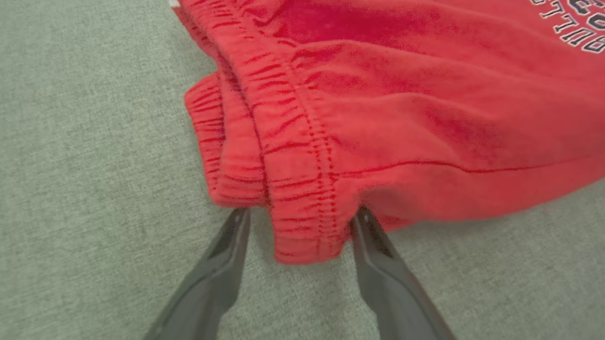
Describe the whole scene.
A red garment with ribbed edging and some dark and white lettering lies bunched up on a plain greyish-green fabric surface. Two dark gripper fingers reach in from the bottom, on either side of a fold in the cloth.
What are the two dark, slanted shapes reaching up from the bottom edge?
They are the fingers of a gripper.
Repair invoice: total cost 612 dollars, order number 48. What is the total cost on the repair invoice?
The total cost is 612 dollars.
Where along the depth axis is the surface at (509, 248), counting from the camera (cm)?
13
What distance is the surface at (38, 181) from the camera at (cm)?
12
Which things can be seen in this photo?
Red garment, greyish-green fabric surface, two gripper fingers
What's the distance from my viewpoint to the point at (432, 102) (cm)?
11
